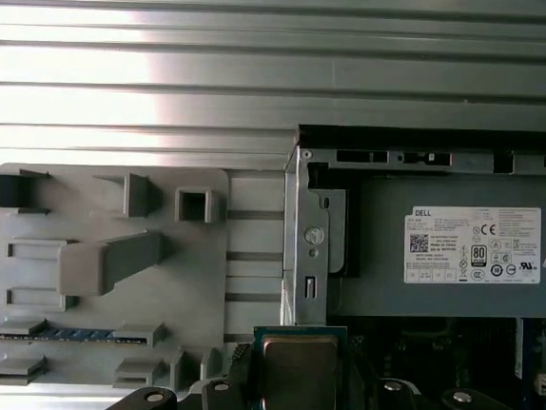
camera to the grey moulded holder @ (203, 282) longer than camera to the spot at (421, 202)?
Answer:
yes
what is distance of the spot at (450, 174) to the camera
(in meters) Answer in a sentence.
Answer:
Relative to the camera, the spot at (450, 174) sits at a depth of 0.204 m.
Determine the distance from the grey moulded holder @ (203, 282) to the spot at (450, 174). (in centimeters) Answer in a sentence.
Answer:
The spot at (450, 174) lies at a distance from the grey moulded holder @ (203, 282) of about 24.2 cm.
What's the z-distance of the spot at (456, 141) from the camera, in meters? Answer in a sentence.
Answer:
The estimated depth of the spot at (456, 141) from the camera is 0.196 m.
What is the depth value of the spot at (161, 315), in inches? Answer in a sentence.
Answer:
The camera sees the spot at (161, 315) at a depth of 14.0 in.
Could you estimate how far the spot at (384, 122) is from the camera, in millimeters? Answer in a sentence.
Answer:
Along the camera's viewing axis, the spot at (384, 122) is 366 mm out.
